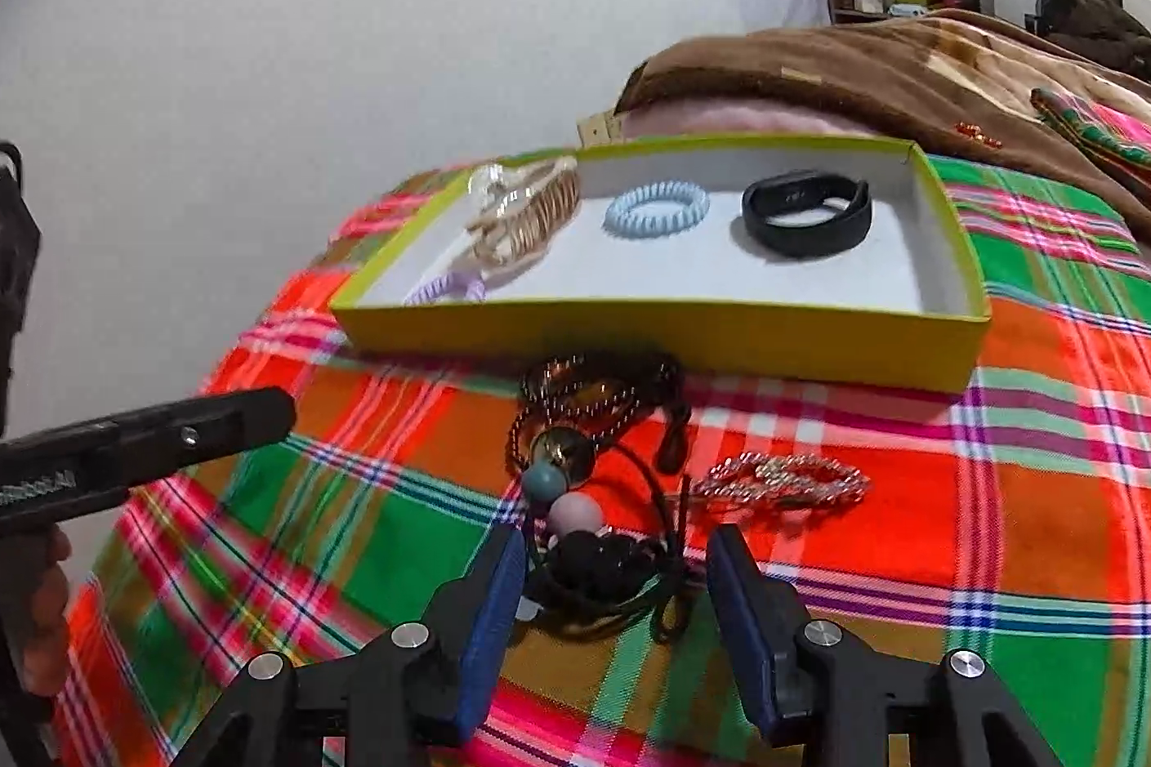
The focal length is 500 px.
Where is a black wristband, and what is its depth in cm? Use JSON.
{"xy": [789, 193], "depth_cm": 22.0}
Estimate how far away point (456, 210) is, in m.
0.299
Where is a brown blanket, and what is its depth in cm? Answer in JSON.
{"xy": [912, 79], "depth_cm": 37.8}
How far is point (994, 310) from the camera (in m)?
0.157
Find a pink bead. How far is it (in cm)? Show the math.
Location: (572, 510)
Endpoints: (548, 515), (600, 509)
Apparent size = sqrt((600 - 548)^2 + (515 - 509)^2) = 52 px
Actual size ≈ 1.4 cm
Distance = focal length * actual size / apparent size = 500 * 1.4 / 52 = 13.5 cm
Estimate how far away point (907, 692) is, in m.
0.064
